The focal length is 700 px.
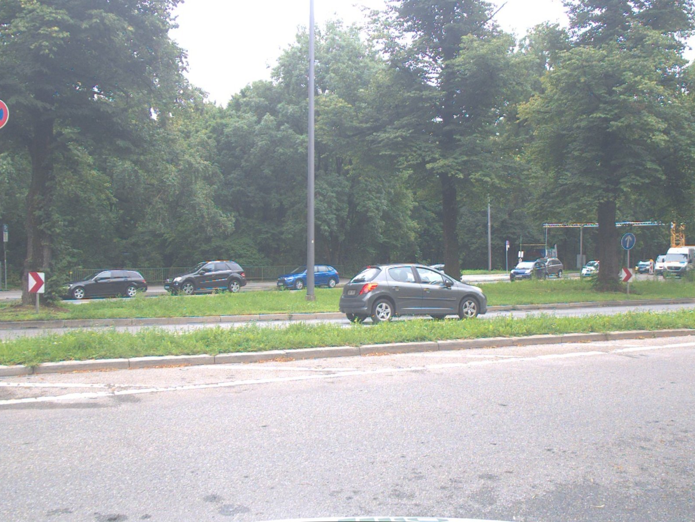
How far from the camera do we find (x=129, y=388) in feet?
26.7

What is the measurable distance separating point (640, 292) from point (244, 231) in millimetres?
34277

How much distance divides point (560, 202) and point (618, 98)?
5433 millimetres

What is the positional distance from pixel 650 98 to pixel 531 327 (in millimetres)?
15012

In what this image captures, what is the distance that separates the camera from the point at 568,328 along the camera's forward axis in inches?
509

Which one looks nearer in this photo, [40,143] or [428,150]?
[40,143]

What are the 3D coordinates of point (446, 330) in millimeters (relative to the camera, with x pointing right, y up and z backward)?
(1700, -1134, -12036)

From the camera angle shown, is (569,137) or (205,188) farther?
(205,188)

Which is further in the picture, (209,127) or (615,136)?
(209,127)

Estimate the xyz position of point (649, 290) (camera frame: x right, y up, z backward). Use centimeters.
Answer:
(1260, -119, -2909)

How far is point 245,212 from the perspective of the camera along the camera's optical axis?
57.4 metres

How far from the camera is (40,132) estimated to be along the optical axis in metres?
18.9

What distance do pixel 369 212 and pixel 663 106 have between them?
87.3ft

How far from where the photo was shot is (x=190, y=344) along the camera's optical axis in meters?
10.3

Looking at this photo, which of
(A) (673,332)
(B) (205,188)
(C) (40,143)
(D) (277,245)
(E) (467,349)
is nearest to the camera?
(E) (467,349)

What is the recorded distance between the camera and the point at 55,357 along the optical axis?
952 centimetres

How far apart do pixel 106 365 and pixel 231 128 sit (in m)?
42.7

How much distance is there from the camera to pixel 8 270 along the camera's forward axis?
141ft

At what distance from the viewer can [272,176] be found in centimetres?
5397

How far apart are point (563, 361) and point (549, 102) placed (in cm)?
2411

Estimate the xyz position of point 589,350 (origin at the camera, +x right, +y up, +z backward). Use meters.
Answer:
(3.97, -1.40, -11.48)

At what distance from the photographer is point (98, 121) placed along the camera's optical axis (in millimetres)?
19649

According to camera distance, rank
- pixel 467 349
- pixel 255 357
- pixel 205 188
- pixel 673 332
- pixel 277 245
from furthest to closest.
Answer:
pixel 277 245
pixel 205 188
pixel 673 332
pixel 467 349
pixel 255 357
